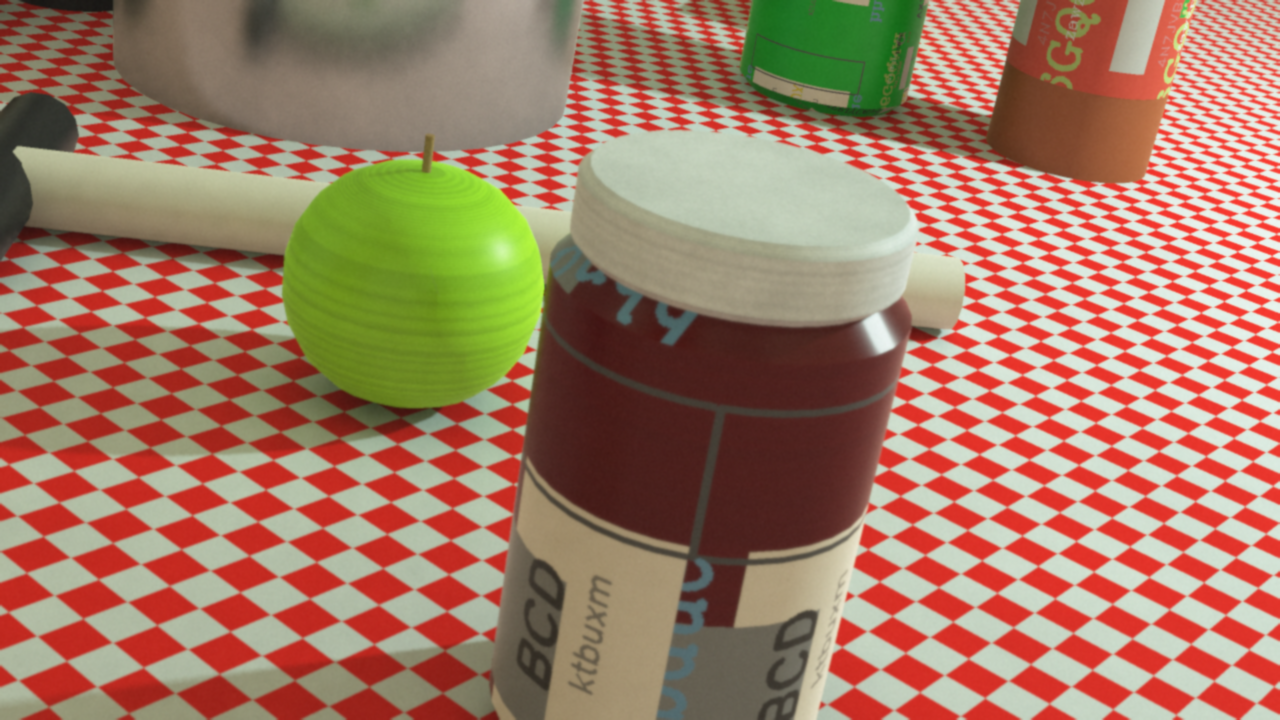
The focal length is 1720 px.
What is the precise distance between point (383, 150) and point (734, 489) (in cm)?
39.8

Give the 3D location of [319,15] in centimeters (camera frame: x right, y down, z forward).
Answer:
(-11.9, -12.8, 63.9)

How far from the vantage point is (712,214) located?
0.296 m

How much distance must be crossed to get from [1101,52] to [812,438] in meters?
0.510

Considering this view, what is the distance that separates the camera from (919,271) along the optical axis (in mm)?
572

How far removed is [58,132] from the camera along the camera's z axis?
0.571m

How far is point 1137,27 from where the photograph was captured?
2.467 feet

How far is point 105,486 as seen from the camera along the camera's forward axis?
41.4 centimetres

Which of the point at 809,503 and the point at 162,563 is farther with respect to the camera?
the point at 162,563

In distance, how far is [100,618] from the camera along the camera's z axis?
366 millimetres

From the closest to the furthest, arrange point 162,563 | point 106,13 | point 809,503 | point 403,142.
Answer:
point 809,503
point 162,563
point 403,142
point 106,13

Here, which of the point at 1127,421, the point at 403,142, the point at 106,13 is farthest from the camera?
the point at 106,13

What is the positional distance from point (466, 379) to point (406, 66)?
23.6 cm

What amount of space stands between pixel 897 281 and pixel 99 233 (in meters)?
0.323

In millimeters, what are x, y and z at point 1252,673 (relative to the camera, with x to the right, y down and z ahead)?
(149, 76, 419)

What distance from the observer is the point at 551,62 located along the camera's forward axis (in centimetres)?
70.5

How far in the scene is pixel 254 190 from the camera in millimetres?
542

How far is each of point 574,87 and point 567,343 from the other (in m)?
0.497

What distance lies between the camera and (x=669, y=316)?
295 millimetres

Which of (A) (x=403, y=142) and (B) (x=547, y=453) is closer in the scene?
(B) (x=547, y=453)

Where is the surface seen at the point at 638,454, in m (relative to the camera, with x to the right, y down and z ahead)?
(0.000, 0.017, 0.302)

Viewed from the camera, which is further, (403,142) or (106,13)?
(106,13)
